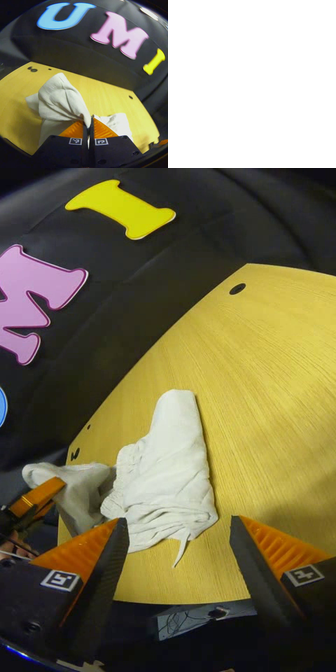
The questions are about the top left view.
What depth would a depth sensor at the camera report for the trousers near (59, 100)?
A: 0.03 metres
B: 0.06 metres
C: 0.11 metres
C
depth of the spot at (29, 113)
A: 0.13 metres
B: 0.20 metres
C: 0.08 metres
B
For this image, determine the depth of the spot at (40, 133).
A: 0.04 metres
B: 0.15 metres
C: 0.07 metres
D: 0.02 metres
B
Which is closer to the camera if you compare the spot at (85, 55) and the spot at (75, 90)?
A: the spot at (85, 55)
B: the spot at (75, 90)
B
